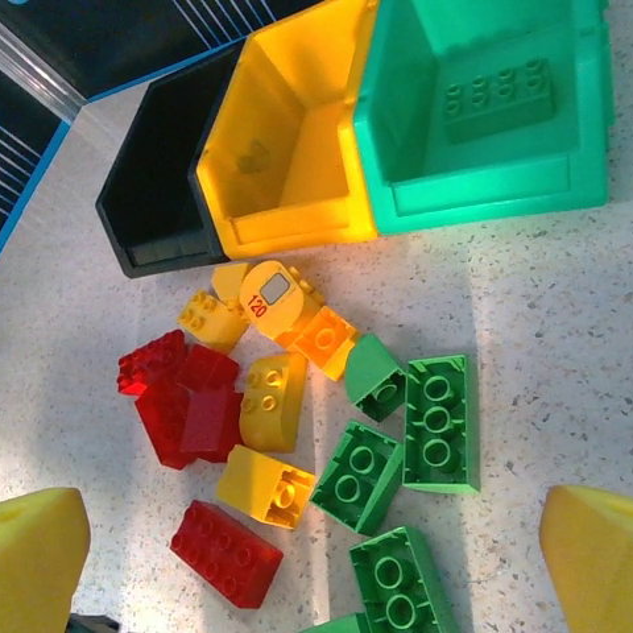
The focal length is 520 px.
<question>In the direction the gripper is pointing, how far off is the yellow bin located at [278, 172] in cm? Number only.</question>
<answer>35.7</answer>
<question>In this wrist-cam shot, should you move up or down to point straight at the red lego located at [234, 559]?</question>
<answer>down</answer>
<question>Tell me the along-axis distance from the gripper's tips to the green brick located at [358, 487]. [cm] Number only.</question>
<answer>12.4</answer>
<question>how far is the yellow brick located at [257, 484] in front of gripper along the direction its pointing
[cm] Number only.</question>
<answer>14.0</answer>
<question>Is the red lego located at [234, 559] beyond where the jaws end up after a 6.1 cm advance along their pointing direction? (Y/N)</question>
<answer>Y</answer>
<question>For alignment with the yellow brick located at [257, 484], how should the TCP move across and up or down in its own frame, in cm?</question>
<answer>2.7 left, 12.7 down</answer>
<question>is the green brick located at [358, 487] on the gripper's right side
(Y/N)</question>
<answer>Y</answer>
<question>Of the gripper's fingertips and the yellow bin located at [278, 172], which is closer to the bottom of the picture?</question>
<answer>the gripper's fingertips</answer>
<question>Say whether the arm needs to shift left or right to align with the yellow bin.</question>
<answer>left</answer>
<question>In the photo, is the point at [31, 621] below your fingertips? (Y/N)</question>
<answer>Y</answer>
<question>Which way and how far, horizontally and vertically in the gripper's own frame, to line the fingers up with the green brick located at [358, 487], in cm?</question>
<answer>2.4 right, 11.4 down</answer>
